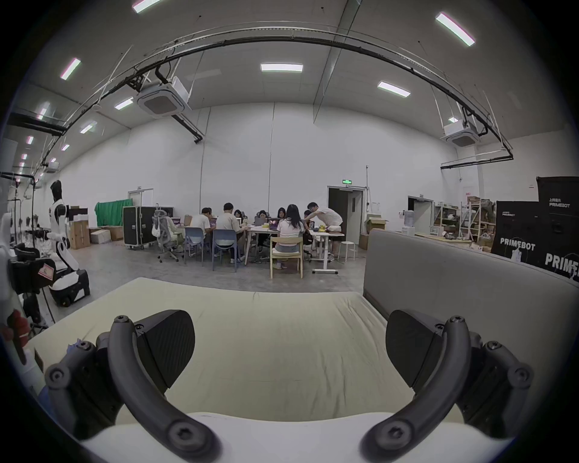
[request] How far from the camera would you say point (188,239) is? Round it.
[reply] 3.2 m
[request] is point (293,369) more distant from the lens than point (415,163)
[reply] nope
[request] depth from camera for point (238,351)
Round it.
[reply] 0.6 m
